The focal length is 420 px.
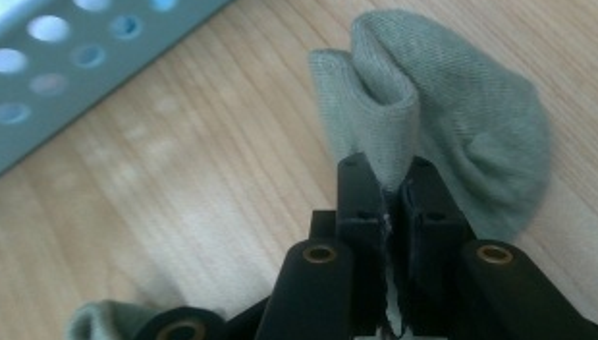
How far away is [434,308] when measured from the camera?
0.079 metres

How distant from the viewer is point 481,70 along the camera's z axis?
0.106 meters

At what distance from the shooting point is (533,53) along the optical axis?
130 mm

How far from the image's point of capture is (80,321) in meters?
0.113

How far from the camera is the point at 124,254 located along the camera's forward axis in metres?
0.144

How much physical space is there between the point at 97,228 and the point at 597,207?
159mm

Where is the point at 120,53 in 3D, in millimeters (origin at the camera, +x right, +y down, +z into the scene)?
(-59, -39, 146)

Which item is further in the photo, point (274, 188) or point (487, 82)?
point (274, 188)

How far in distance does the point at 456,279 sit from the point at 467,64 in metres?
0.060

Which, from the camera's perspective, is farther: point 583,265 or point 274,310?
point 583,265

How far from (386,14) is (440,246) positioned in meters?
0.076

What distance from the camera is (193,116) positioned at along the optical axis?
0.497ft

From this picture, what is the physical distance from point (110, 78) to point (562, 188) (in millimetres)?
152

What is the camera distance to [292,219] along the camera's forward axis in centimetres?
13.4

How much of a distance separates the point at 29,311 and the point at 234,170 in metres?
0.081

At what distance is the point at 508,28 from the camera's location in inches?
5.28

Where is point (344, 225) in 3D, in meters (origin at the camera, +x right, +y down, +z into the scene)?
(0.009, 0.010, 0.079)

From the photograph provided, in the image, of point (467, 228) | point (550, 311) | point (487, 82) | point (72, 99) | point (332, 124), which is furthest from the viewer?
point (72, 99)

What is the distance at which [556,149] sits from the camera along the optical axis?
0.117 m

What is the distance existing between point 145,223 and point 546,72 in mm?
141

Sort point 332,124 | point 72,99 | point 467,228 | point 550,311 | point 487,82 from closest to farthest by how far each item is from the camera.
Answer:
point 550,311, point 467,228, point 487,82, point 332,124, point 72,99

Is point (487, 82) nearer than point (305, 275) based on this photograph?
No

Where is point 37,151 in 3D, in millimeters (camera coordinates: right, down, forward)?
(-95, -7, 162)
